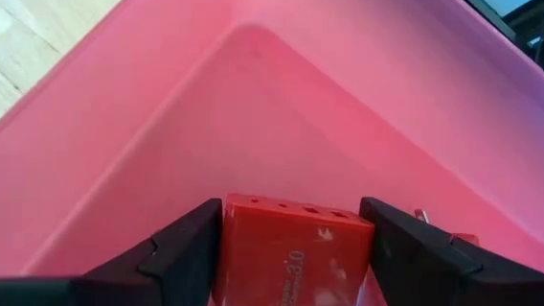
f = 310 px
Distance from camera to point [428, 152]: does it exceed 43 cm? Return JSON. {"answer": false}
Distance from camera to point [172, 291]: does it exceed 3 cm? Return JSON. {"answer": true}
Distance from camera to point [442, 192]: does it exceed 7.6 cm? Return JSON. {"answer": true}
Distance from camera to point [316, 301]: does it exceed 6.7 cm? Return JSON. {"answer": true}
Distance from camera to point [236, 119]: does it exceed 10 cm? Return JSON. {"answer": true}
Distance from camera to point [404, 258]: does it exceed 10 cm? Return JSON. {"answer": false}
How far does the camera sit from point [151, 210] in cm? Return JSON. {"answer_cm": 13.3}
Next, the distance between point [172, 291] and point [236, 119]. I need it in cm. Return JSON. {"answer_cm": 9.7}
